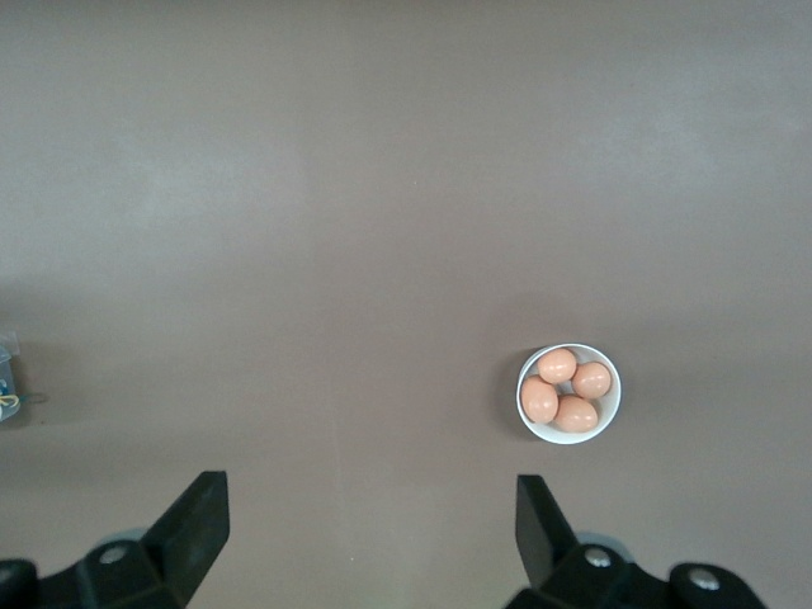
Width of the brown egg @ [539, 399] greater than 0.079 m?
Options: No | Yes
No
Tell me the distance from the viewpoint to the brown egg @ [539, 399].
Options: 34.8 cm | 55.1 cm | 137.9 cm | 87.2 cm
55.1 cm
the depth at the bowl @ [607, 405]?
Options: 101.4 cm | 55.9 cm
55.9 cm
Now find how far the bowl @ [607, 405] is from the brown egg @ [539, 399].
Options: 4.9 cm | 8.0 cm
8.0 cm
